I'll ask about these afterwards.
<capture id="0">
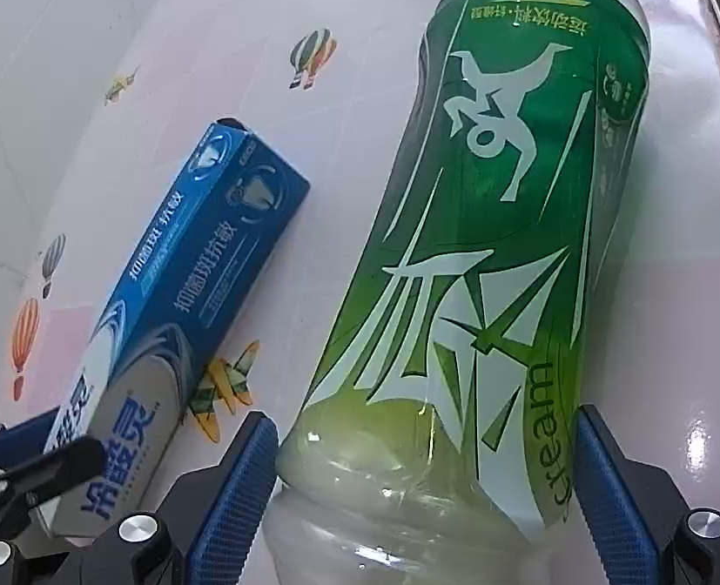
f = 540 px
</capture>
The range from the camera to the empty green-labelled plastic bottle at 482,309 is 10.7 cm.
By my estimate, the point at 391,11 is 28.6 cm from the camera.
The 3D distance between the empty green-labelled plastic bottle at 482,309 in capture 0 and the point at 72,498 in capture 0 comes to 19.2 cm.
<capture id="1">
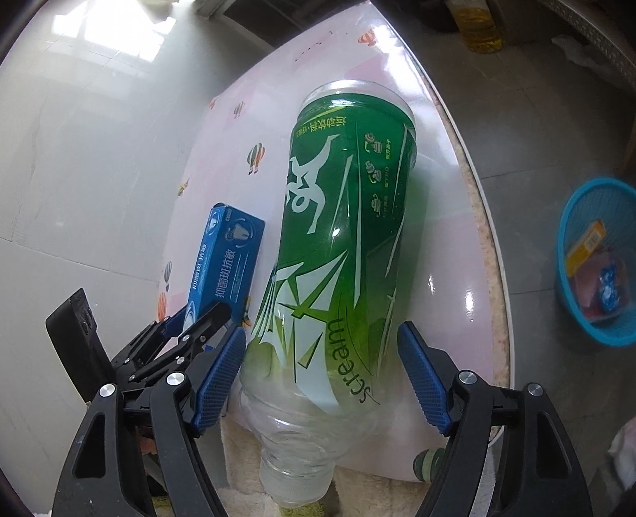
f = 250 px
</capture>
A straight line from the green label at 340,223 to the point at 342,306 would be 3.3 cm long.
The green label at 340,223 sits 10.1 cm from the camera.
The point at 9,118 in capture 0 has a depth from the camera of 49.0 cm.
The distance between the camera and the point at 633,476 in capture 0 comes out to 8.2 cm.
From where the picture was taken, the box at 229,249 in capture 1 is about 21.0 cm away.
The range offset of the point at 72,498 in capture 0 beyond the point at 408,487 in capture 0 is 9.8 cm.
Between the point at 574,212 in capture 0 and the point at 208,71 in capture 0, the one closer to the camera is the point at 574,212 in capture 0.
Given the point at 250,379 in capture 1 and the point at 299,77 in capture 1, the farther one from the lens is the point at 299,77 in capture 1.
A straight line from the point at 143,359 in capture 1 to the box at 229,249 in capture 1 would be 13.1 cm long.
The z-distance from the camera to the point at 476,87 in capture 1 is 56.3 cm.
